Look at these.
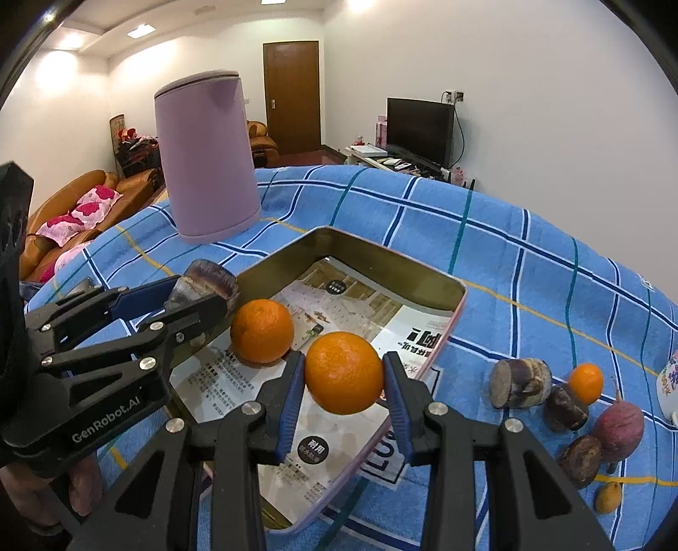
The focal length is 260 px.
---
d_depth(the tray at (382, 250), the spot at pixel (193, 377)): 2.0 in.
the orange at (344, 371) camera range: 4.1 in.
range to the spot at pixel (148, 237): 12.7 in.
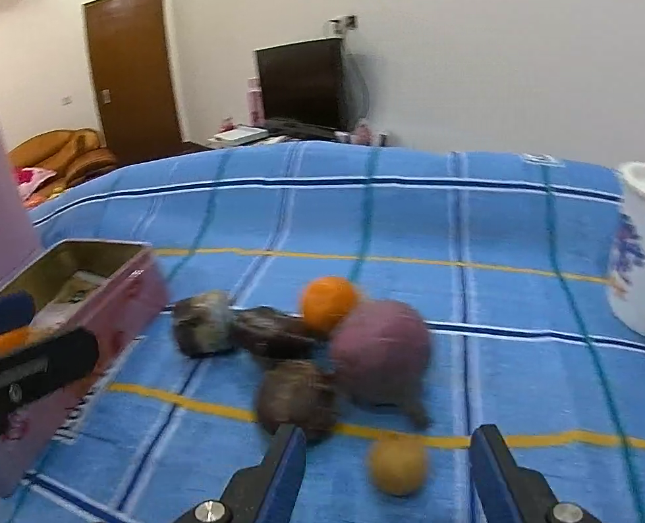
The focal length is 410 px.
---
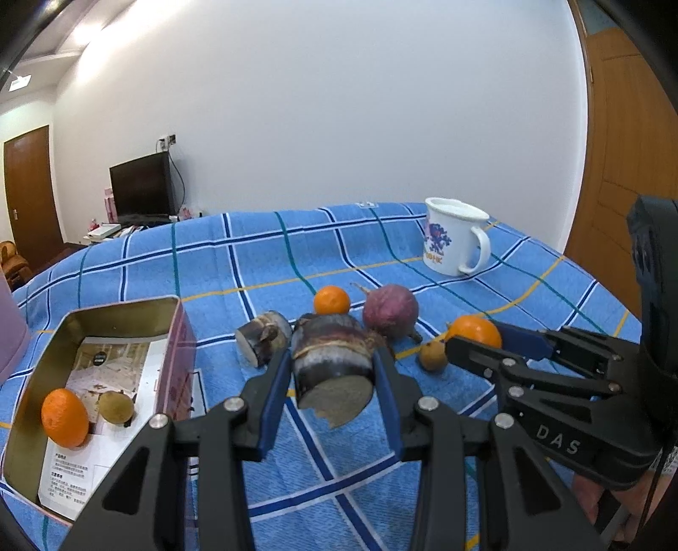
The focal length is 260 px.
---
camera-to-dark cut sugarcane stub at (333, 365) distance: 4.1 in.
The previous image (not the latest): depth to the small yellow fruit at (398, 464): 5.4 in.
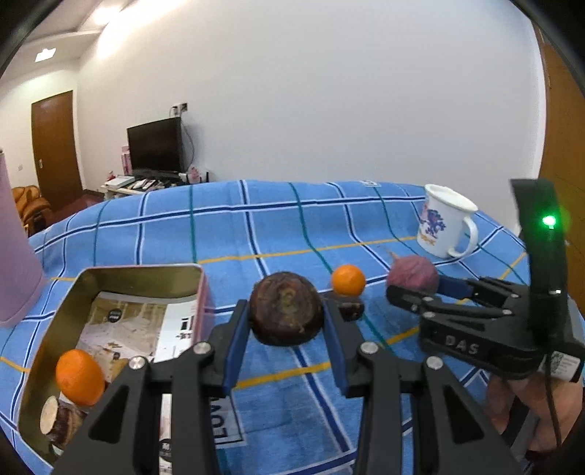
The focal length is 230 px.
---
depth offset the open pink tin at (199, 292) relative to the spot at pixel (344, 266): -2.4 in.
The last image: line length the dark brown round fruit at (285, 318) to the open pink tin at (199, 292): 3.3 in.
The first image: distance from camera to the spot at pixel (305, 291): 9.5 in.
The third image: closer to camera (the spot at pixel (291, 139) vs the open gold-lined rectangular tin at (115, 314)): The open gold-lined rectangular tin at (115, 314).
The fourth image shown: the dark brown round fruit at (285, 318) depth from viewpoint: 4.1 in.
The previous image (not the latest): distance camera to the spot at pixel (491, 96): 30.5 in.
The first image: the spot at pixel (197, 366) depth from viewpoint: 6.9 in.
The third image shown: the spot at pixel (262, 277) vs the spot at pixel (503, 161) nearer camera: The spot at pixel (262, 277).
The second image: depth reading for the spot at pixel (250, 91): 95.4 in.
